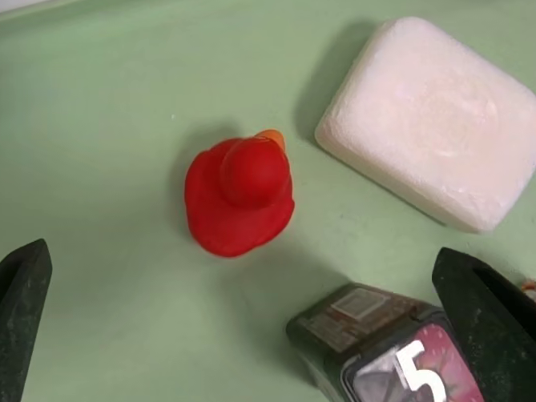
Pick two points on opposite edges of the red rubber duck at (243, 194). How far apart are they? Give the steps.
Actual span ≈ 4.3 cm
Edges: (186, 206), (292, 184)
Span in pixels = √((292 - 186)² + (206 - 184)²) = 108 px
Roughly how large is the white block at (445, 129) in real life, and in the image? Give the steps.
Actual span ≈ 8.7 cm
Edges: (351, 69), (527, 182)
Span in pixels = √((527 - 351)² + (182 - 69)²) = 209 px
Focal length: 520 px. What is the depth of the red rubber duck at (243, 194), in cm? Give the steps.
Distance from the camera = focal length · actual span / span in pixels = 520 · 4.3 / 108 = 20.7 cm
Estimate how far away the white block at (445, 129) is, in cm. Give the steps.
Distance from the camera = focal length · actual span / span in pixels = 520 · 8.7 / 209 = 21.6 cm
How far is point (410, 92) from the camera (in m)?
0.204
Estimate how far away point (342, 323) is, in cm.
19.2
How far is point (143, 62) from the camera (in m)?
0.223
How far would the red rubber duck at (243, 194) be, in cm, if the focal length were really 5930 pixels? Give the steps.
Distance from the camera = focal length · actual span / span in pixels = 5930 · 4.3 / 108 = 236.1 cm
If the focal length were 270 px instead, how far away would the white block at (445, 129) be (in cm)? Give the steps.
Distance from the camera = focal length · actual span / span in pixels = 270 · 8.7 / 209 = 11.2 cm
